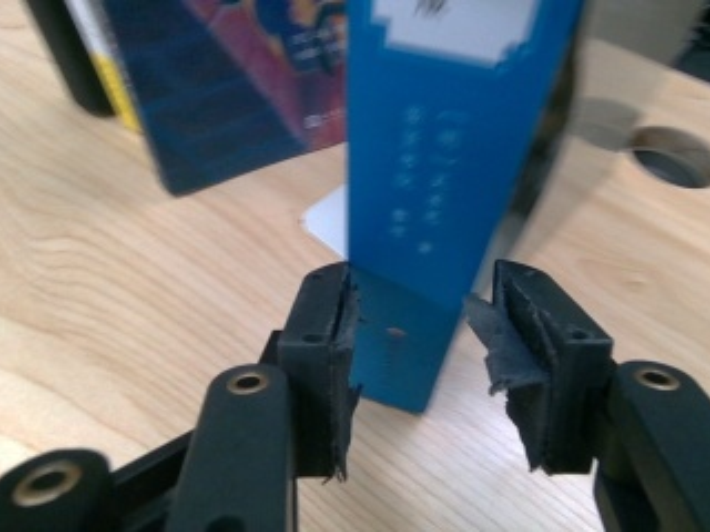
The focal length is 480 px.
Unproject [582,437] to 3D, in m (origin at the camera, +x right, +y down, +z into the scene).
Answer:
(0.035, 0.027, 0.073)

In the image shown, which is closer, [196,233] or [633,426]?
[633,426]

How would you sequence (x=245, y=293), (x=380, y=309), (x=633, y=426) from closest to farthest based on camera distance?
(x=633, y=426) → (x=380, y=309) → (x=245, y=293)

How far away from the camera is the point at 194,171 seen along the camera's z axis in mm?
210

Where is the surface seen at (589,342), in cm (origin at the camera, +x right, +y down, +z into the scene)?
(3.4, 1.1, 6.7)

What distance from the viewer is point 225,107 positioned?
0.655 feet

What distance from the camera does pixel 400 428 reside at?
0.507 ft

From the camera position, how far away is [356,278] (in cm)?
9.3

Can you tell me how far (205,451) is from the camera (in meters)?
0.056

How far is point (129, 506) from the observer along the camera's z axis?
62 millimetres

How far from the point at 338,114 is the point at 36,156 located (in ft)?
0.458

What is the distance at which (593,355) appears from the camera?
68mm

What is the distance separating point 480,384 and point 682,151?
182 mm

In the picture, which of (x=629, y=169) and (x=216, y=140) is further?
(x=629, y=169)

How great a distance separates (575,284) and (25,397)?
0.657ft

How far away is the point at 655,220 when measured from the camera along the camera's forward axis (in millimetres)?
213

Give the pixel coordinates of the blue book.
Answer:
[444,167]

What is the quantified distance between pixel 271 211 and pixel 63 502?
0.164 m
